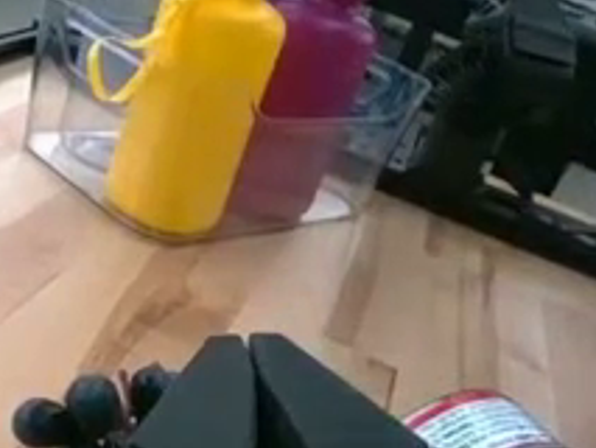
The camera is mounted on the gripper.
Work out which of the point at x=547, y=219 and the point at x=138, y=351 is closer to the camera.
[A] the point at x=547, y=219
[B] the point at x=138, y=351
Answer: B
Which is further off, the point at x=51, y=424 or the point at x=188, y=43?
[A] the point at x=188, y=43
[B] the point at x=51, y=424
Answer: A
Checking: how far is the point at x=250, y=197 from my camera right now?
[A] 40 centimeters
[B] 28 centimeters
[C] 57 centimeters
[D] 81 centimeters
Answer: C
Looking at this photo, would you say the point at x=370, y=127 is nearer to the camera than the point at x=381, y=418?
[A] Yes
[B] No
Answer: B
